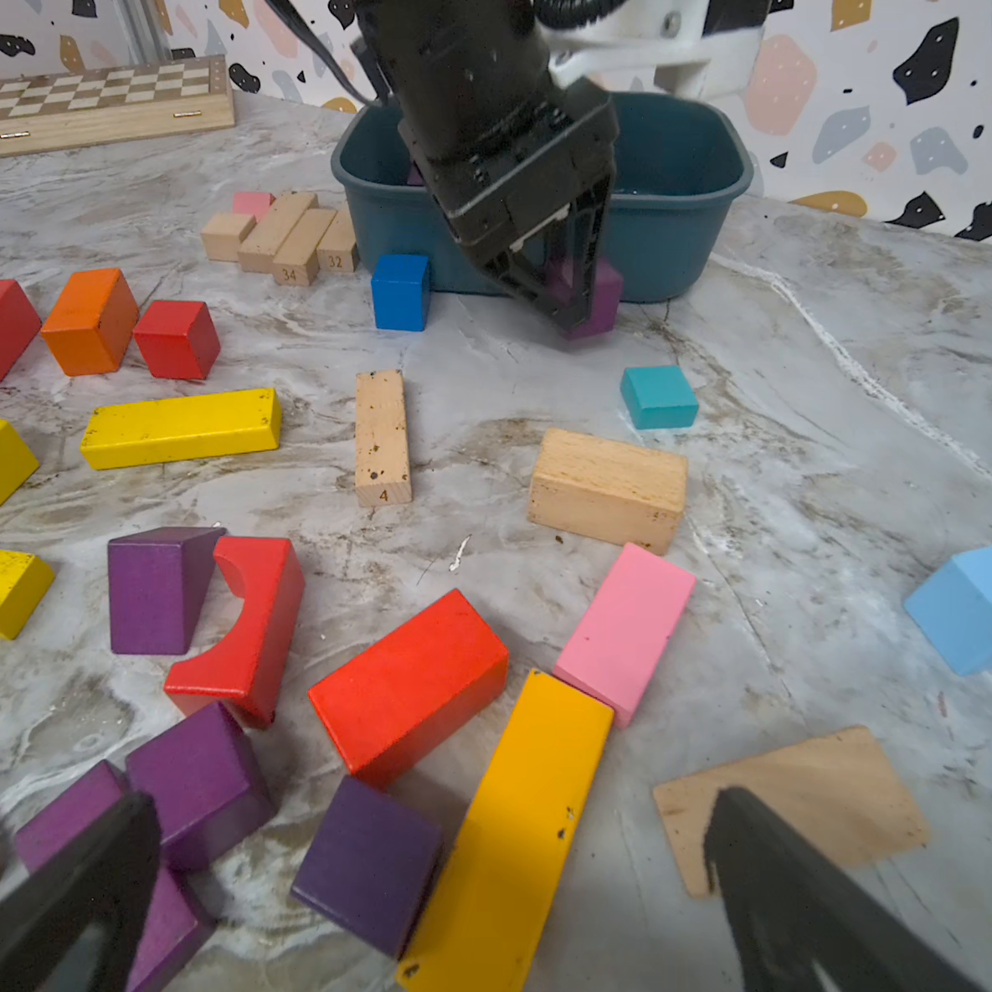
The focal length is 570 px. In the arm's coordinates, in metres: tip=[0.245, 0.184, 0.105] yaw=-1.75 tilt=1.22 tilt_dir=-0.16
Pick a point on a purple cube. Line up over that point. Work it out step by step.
Purple cube: at (362, 881)
Spot straight below the gripper: (452, 910)
Gap right in the picture ≈ -0.023 m
Gap up in the picture ≈ 0.004 m
Picture right, in the arm's axes = (cos(yaw), sin(yaw)) = (cos(-1.75), sin(-1.75)) = (-0.178, -0.984)
Picture up, in the arm's axes = (-sin(yaw), cos(yaw)) = (0.984, -0.178)
Move = gap right · picture right + gap up · picture up = -0.023 · (-0.178, -0.984) + 0.004 · (0.984, -0.178) = (0.008, 0.022) m
Goal = tip + move = (0.245, 0.184) + (0.008, 0.022) = (0.253, 0.206) m
Distance to move = √(0.008² + 0.022²) = 0.023 m
Lined up before the move (within 0.02 m)? 0.023 ≥ 0.02, so no
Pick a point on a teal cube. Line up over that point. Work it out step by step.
Teal cube: at (658, 392)
Spot straight below the gripper: (452, 910)
Gap right in the picture ≈ 0.103 m
Gap up in the picture ≈ 0.199 m
Picture right, in the arm's axes = (cos(yaw), sin(yaw)) = (cos(-1.75), sin(-1.75)) = (-0.178, -0.984)
Picture up, in the arm's axes = (-sin(yaw), cos(yaw)) = (0.984, -0.178)
Move = gap right · picture right + gap up · picture up = 0.103 · (-0.178, -0.984) + 0.199 · (0.984, -0.178) = (0.177, -0.137) m
Goal = tip + move = (0.245, 0.184) + (0.177, -0.137) = (0.422, 0.047) m
Distance to move = √(0.177² + (-0.137)²) = 0.224 m
Lined up before the move (within 0.02 m)? 0.224 ≥ 0.02, so no
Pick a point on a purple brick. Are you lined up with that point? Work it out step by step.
Purple brick: at (161, 562)
Spot straight below the gripper: (452, 910)
Gap right in the picture ≈ -0.108 m
Gap up in the picture ≈ 0.099 m
Picture right, in the arm's axes = (cos(yaw), sin(yaw)) = (cos(-1.75), sin(-1.75)) = (-0.178, -0.984)
Picture up, in the arm's axes = (-sin(yaw), cos(yaw)) = (0.984, -0.178)
Move = gap right · picture right + gap up · picture up = -0.108 · (-0.178, -0.984) + 0.099 · (0.984, -0.178) = (0.117, 0.089) m
Goal = tip + move = (0.245, 0.184) + (0.117, 0.089) = (0.362, 0.273) m
Distance to move = √(0.117² + 0.089²) = 0.147 m
Lined up (within 0.02 m)? 0.147 ≥ 0.02, so no
